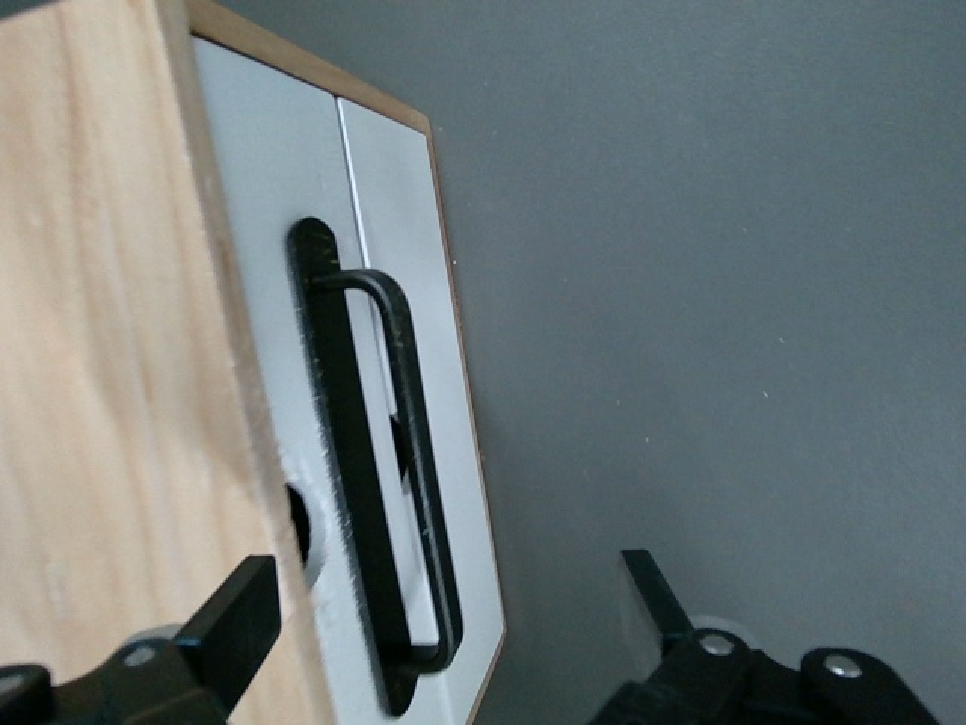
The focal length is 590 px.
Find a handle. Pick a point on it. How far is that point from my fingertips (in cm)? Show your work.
Where the fingertips would meet: pixel (451, 590), depth: about 16.4 cm
Handle: pixel (320, 280), depth: about 21.4 cm
Forward = object depth - fingertip depth = 21.4 - 16.4 = 5.0 cm
Right of the fingertips: about -5.1 cm
Down from the fingertips: about -9.5 cm
Total distance = sqrt(forward^2 + right^2 + down^2) = sqrt(5.0^2 + (-5.1)^2 + (-9.5)^2) = 11.9 cm
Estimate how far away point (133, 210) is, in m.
0.171
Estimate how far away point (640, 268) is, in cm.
34.2
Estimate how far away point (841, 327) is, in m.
0.320
